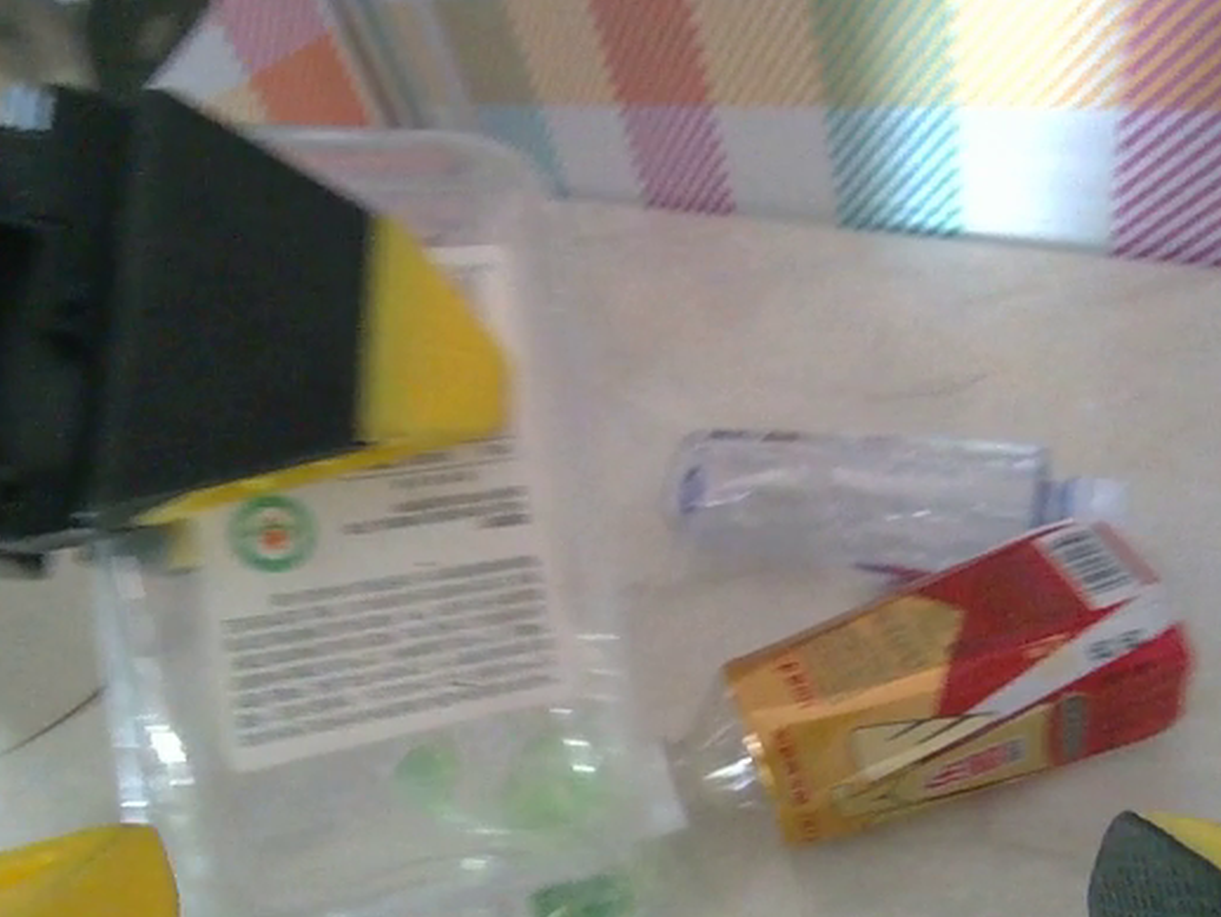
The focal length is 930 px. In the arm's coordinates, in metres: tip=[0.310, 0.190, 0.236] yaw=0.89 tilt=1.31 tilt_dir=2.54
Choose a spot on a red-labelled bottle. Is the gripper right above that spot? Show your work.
Red-labelled bottle: pixel (958, 706)
Spot straight below the gripper: below the image
Error right in the image ≈ 0.059 m
Error up in the image ≈ 0.127 m
Image right, in the arm's axes = (cos(yaw), sin(yaw)) = (cos(0.89), sin(0.89)) = (0.629, 0.777)
Image up, in the arm's axes = (-sin(yaw), cos(yaw)) = (-0.777, 0.629)
Move = error right × image right + error up × image up = 0.059 × (0.629, 0.777) + 0.127 × (-0.777, 0.629) = (-0.062, 0.126) m
New position = tip + move = (0.310, 0.190) + (-0.062, 0.126) = (0.248, 0.316) m
Length of the move = √((-0.062)² + 0.126²) = 0.140 m
Lined up (within 0.02 m)? 0.140 ≥ 0.02, so no
